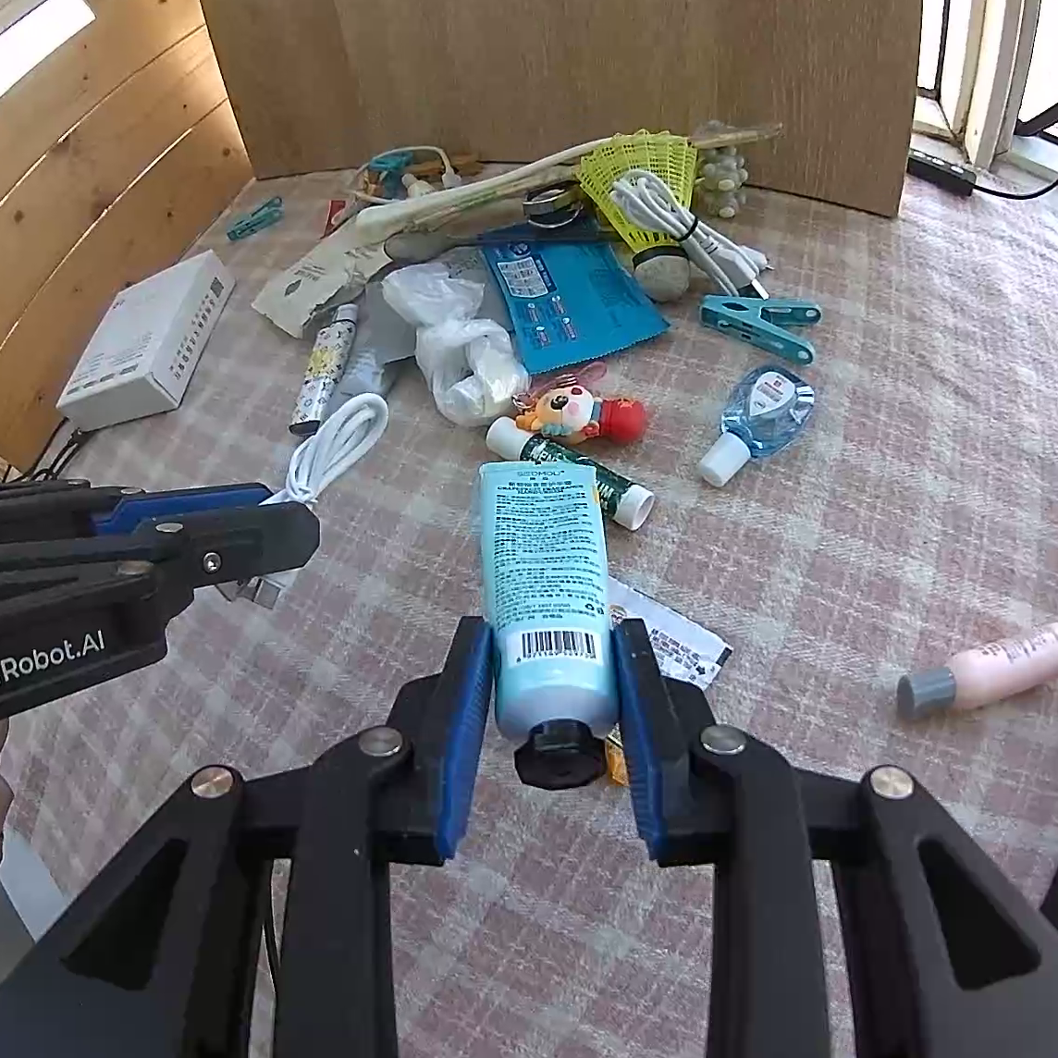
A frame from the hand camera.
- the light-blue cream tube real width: 2.4 centimeters
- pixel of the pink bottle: column 990, row 670
